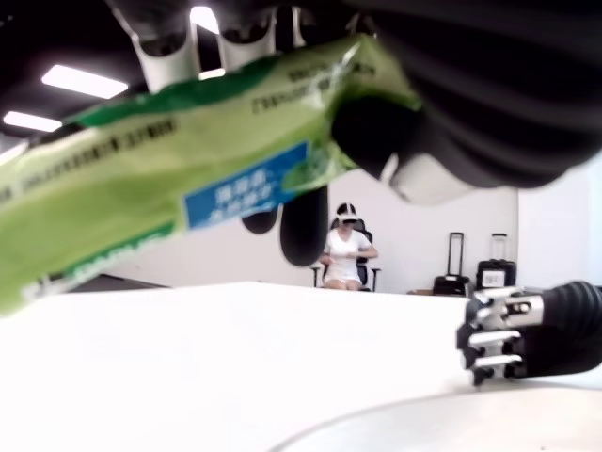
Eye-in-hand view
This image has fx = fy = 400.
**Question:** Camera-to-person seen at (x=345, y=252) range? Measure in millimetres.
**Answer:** 3154 mm.

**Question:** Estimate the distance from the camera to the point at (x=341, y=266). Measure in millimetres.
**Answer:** It's roughly 3171 mm from the lens.

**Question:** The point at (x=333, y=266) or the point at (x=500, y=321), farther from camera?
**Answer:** The farther one is the point at (x=333, y=266).

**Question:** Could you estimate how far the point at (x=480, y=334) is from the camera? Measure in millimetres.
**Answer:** 240 mm.

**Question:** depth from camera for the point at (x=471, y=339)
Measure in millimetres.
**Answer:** Roughly 239 mm from the viewpoint.

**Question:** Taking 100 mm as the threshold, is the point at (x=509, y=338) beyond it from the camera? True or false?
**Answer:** true

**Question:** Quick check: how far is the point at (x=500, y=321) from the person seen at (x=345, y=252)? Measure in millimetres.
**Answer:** About 2947 mm apart.

